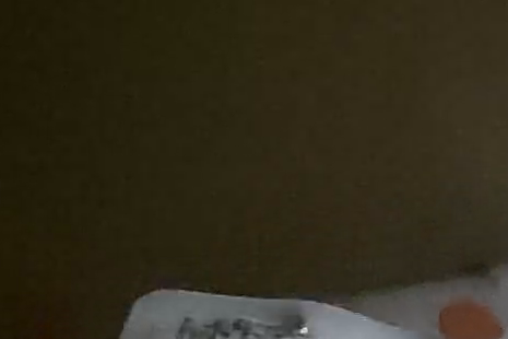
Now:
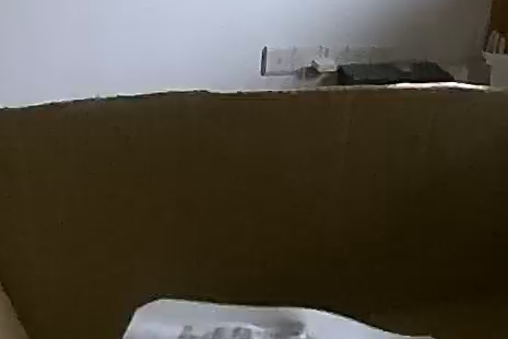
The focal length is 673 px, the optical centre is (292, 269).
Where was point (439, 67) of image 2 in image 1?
out of view
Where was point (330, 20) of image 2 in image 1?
out of view
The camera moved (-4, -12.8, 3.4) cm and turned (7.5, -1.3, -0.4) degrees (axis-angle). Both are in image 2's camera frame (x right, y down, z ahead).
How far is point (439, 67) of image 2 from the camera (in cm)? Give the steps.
Same point in image 1: out of view, so can't triangulate
Depth ≈ 210.1 cm
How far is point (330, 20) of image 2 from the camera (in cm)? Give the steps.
Same point in image 1: out of view, so can't triangulate
Depth ≈ 190.5 cm
